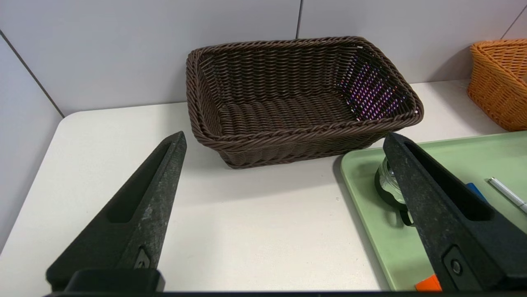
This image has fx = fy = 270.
Determine the physical width of the dark brown basket. I need it in centimetres. Number only.
Answer: 19.1
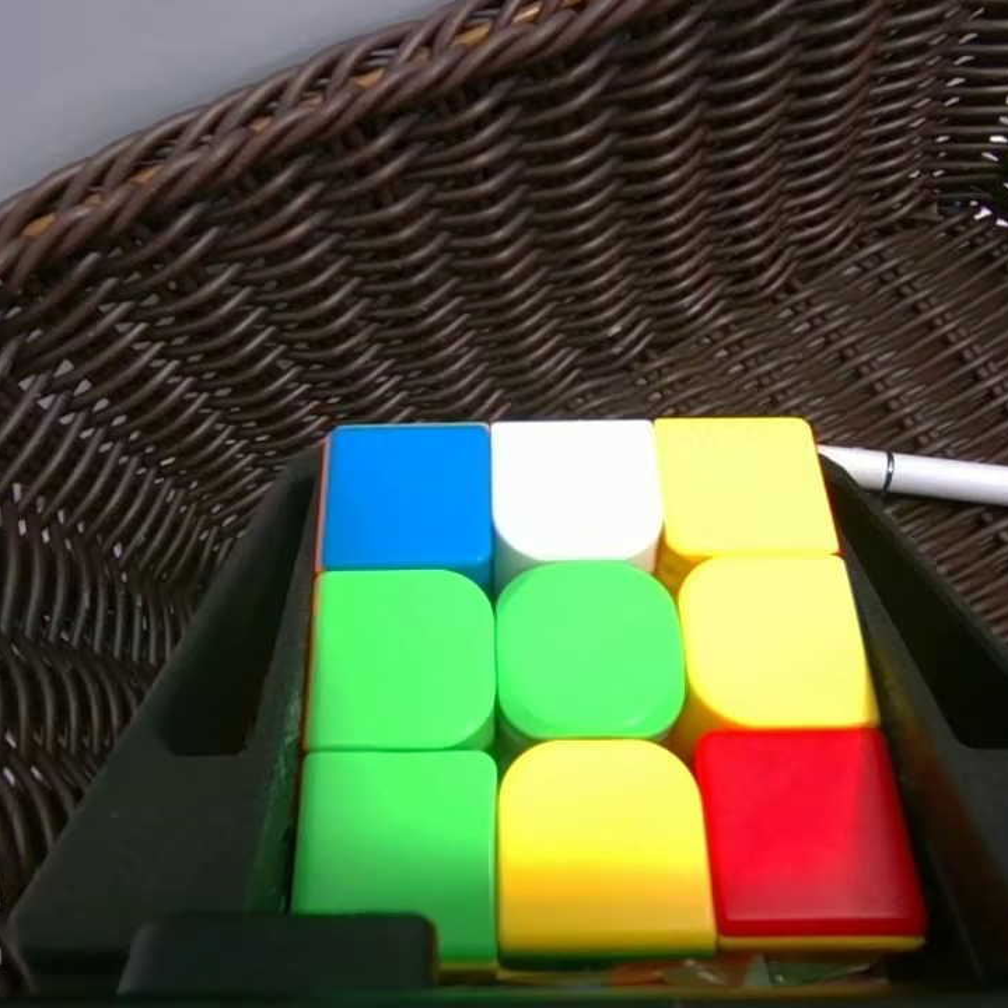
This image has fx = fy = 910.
Determine the physical width of the puzzle cube at (x=584, y=613). I need it in centimetres. Number only.
Answer: 1.7
